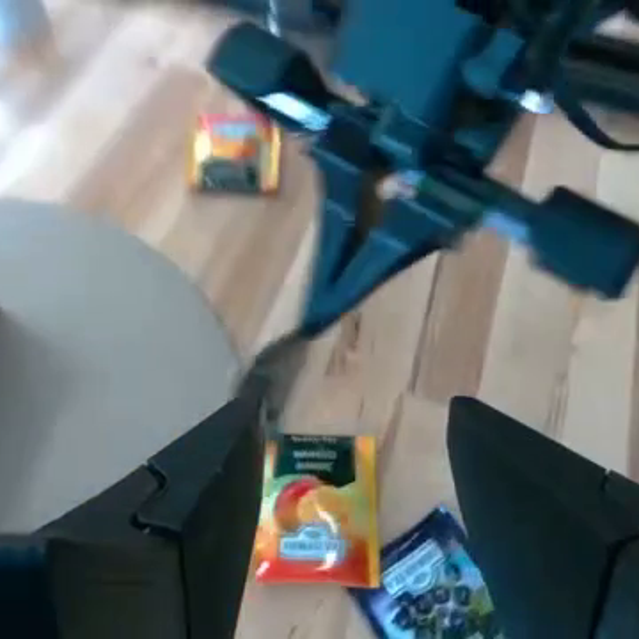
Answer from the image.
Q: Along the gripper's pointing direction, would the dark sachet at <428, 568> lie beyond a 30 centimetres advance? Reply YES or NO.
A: NO.
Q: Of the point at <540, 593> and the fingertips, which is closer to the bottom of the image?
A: The point at <540, 593>.
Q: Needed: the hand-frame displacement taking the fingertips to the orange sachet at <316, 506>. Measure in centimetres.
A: 1.1 centimetres to the left, then 13.4 centimetres down, then 14.9 centimetres forward.
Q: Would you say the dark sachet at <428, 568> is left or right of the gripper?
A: Right.
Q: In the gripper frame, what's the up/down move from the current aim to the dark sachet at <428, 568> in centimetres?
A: 15.5 centimetres down.
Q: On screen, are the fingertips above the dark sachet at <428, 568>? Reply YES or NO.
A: YES.
